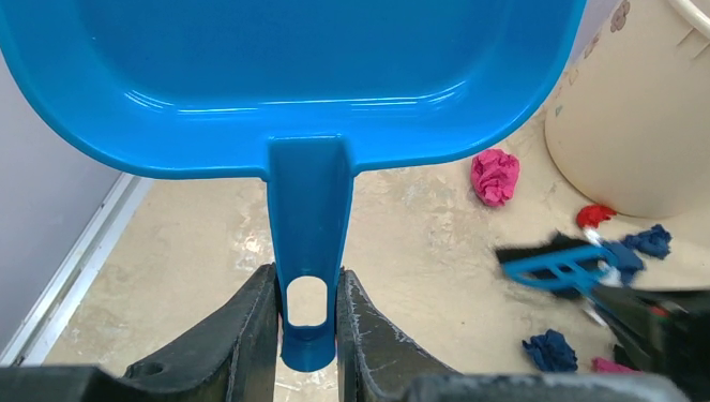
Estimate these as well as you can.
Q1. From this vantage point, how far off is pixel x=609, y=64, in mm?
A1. The camera is 454 mm from pixel x=609, y=64.

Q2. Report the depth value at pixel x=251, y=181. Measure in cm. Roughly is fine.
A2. Roughly 50 cm from the viewpoint.

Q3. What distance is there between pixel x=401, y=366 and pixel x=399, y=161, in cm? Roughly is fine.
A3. That's roughly 5 cm.

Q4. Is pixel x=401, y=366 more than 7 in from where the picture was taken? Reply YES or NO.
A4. NO.

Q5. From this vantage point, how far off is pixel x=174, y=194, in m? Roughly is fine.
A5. I'd say 0.48 m.

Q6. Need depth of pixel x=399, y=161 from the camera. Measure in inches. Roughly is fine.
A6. It's roughly 4 in from the lens.

